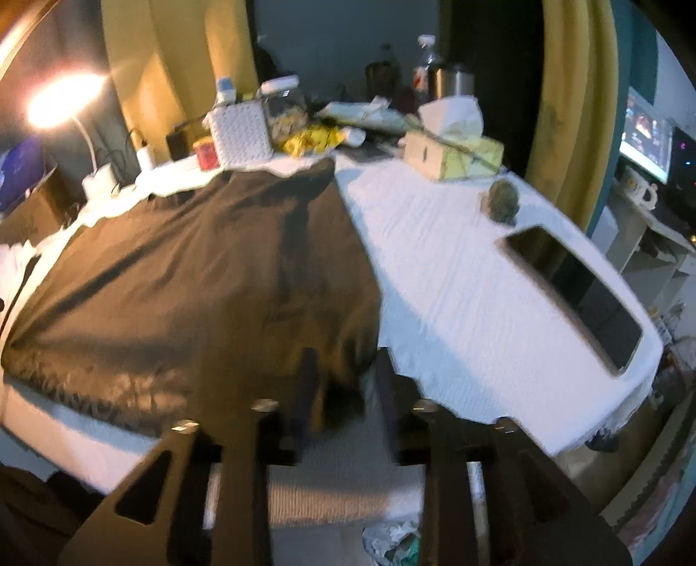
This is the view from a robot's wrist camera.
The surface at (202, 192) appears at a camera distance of 30.9 cm.
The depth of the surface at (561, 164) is 37.5 cm.
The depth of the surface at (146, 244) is 24.7 cm.
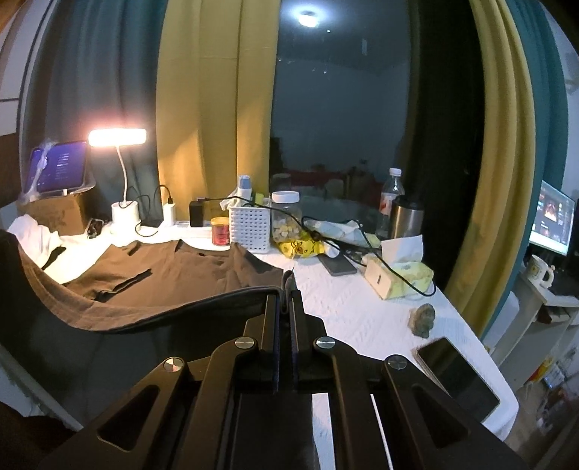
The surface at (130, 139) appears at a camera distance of 42.9 cm.
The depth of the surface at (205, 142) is 54.1 cm.
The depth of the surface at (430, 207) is 75.5 cm.
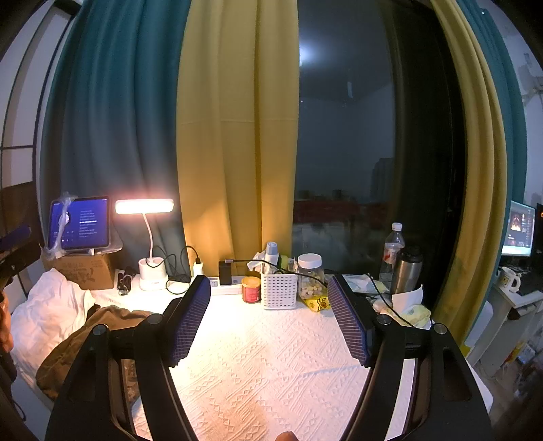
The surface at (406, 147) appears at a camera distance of 73.0 cm.
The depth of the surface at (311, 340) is 41.9 cm.
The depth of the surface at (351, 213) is 83.4 cm.
